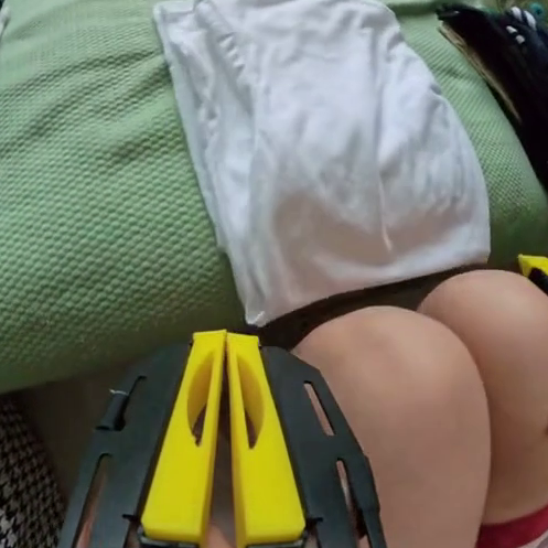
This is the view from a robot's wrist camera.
Is the spot at (275, 275) nearer the camera than the spot at (18, 505) is?
Answer: yep
How far away from the viewer does the spot at (116, 183) sit, in centimeters? Round it.
Answer: 26 cm
Estimate the real-world distance between the spot at (18, 505) and the spot at (427, 156). Report lengths in centimeters. Round it.
Answer: 87 cm
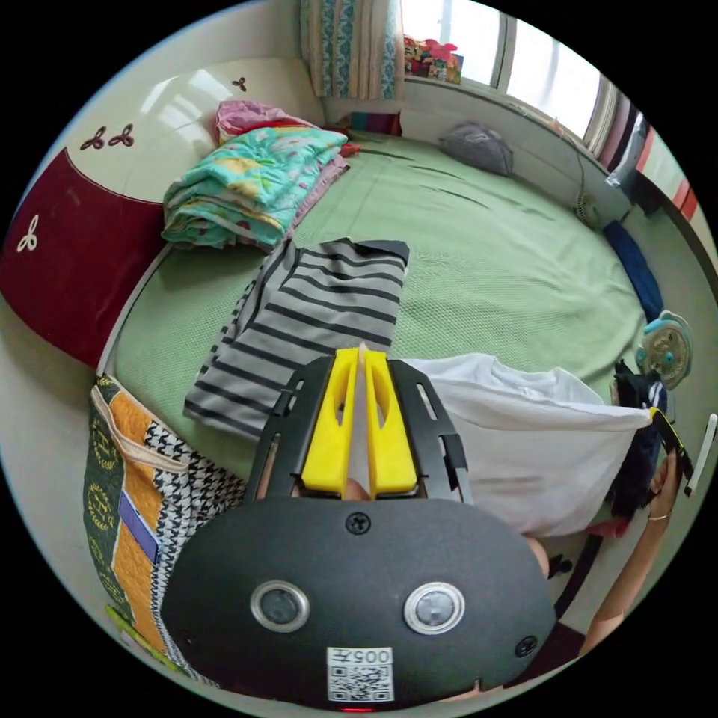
Is the spot at (284, 291) nearer the camera than the spot at (433, 250) is?
Answer: yep
How far away from the viewer does the spot at (197, 255) sit, in centimeters? Round it.
Answer: 48 cm
Estimate the real-world distance between the spot at (433, 250) and the spot at (224, 200). Report lengths in centimeters. Round it.
Answer: 55 cm
